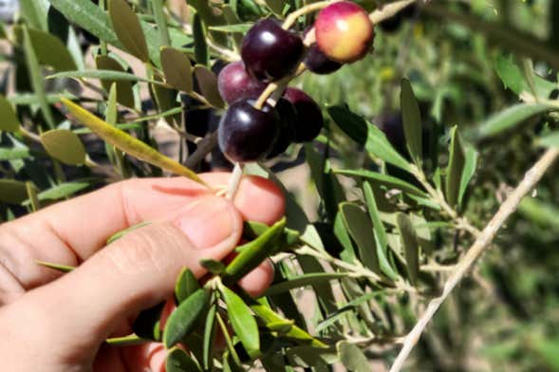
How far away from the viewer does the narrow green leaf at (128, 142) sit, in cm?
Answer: I'd estimate 25.7 cm.
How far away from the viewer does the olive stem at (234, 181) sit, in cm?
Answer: I'd estimate 26.7 cm.
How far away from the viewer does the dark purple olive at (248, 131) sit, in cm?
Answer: I'd estimate 24.2 cm.
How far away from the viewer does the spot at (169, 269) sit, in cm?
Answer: I'd estimate 30.0 cm.
